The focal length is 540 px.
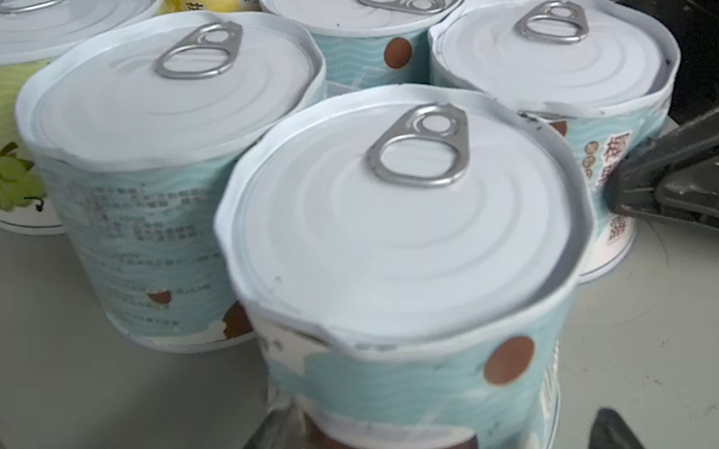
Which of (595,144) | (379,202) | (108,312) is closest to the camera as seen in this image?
(379,202)

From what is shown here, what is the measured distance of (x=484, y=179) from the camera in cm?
11.2

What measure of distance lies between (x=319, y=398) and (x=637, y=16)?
142 millimetres

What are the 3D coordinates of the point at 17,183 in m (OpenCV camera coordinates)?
(-0.106, -0.014, 0.187)

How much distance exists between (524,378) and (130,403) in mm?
104

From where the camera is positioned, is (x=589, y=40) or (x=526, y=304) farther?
(x=589, y=40)

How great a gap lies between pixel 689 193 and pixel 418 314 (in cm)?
10.4

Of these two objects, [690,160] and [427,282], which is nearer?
[427,282]

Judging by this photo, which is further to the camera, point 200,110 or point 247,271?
point 200,110

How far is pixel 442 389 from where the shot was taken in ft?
0.300

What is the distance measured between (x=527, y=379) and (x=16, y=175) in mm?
165

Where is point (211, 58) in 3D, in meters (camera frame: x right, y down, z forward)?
(-0.041, -0.045, 0.155)

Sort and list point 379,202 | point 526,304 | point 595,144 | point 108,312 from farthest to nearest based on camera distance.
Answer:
1. point 108,312
2. point 595,144
3. point 379,202
4. point 526,304

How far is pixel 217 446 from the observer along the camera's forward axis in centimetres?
14.5

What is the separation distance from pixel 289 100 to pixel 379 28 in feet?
0.134

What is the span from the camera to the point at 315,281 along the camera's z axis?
0.097m

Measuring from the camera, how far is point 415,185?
0.112 m

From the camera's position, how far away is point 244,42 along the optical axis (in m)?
0.161

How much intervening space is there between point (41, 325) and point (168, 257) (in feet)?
0.195

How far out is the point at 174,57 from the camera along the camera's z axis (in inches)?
6.13

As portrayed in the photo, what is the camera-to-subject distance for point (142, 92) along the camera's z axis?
14.3 centimetres

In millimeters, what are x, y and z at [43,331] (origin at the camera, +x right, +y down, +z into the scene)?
(-87, 25, 174)

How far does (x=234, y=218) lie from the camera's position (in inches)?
4.33
